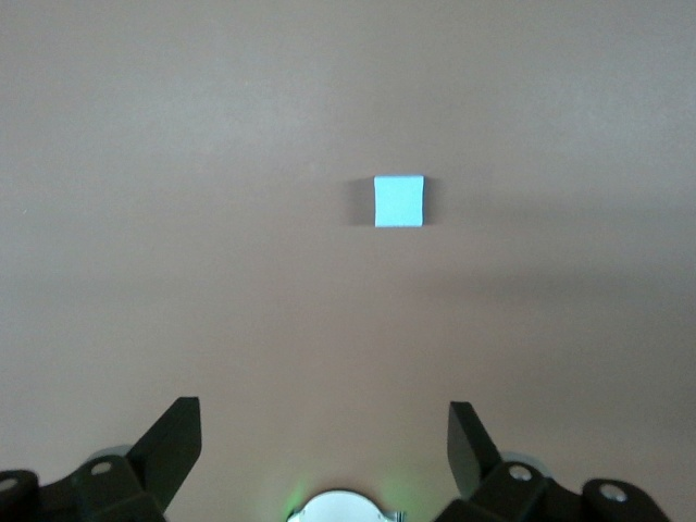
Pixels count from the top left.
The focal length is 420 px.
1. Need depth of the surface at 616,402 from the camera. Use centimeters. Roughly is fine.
around 62cm
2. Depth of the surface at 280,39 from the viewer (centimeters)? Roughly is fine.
around 53cm
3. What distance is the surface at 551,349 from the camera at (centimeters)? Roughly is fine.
around 60cm
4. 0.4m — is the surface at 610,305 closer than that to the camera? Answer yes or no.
no
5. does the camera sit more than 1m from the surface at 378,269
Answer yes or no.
no
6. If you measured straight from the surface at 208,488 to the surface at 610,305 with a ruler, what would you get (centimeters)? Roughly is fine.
around 70cm
